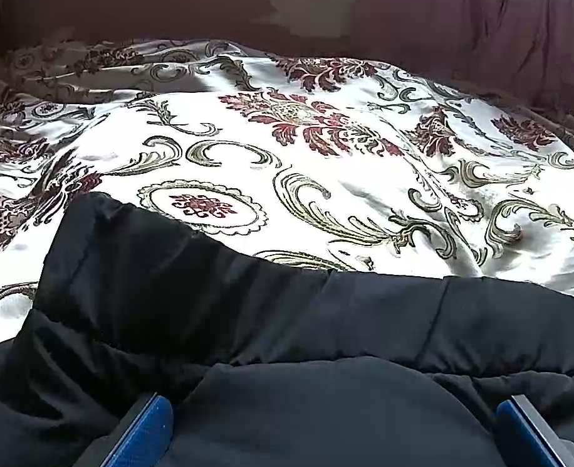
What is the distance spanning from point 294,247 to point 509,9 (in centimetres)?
97.9

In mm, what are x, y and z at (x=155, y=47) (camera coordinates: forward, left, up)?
(726, 288, 402)

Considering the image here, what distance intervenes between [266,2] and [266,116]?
71.6 cm

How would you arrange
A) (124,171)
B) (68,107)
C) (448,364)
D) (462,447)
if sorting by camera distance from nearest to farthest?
(462,447) → (448,364) → (124,171) → (68,107)

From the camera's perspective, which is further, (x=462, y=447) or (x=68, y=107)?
(x=68, y=107)

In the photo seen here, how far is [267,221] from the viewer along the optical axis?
0.816ft

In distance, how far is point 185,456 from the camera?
9.4 cm

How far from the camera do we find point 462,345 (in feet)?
0.394

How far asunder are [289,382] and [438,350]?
0.172 ft

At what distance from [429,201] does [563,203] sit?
16.4cm

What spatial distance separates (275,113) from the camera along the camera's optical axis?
1.262 feet

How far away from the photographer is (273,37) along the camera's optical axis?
0.936 metres

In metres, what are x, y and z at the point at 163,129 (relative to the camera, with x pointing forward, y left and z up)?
(0.327, 0.111, 0.095)

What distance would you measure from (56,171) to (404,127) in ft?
1.650

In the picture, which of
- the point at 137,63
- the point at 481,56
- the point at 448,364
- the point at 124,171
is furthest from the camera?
the point at 481,56

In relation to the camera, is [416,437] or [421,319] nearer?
[416,437]

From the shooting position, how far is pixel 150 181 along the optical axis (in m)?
0.256

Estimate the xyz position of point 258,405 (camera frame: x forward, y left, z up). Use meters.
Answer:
(0.106, 0.009, -0.050)

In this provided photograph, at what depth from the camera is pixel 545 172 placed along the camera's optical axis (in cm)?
40.0

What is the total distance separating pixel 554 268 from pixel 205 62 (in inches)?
26.26

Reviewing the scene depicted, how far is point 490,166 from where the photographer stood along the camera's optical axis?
44.0 cm

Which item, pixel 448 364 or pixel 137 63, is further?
pixel 137 63

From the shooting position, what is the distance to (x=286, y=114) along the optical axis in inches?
15.28
